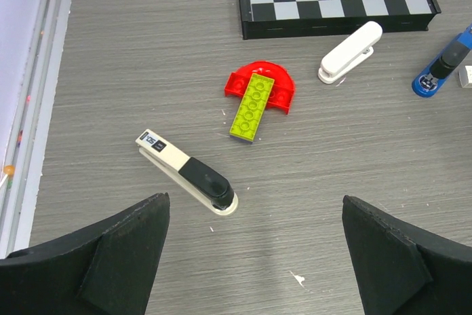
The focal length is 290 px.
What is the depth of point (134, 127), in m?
0.41
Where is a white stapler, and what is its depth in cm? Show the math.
Pixel: (352, 51)
Opposite edges: (319, 76), (382, 29)
Apparent size = √((382 − 319)² + (76 − 29)²) = 79 px
Physical size ≈ 10.8 cm
Depth = focal length × physical size ÷ apparent size = 290 × 10.8 ÷ 79 = 39.6 cm
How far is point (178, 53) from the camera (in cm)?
45.4
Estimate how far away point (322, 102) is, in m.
0.43
